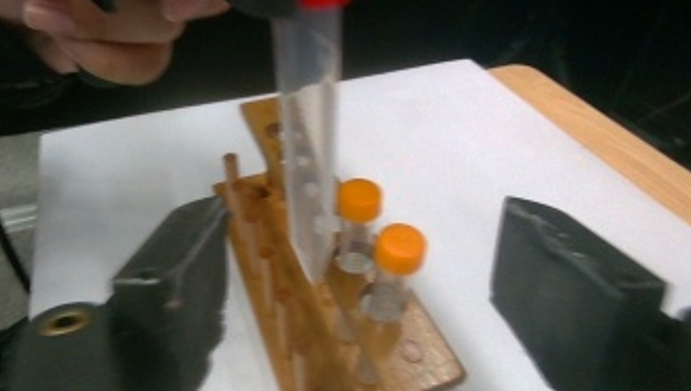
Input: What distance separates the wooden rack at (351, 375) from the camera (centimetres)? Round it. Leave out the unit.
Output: 26
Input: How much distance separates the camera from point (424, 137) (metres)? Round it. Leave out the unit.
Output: 0.47
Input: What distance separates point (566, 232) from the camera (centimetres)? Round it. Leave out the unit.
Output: 9
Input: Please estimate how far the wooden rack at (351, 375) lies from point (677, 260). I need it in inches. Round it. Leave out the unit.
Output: 11
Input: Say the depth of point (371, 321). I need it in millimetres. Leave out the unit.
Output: 211
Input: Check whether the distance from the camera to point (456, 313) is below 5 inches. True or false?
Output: false
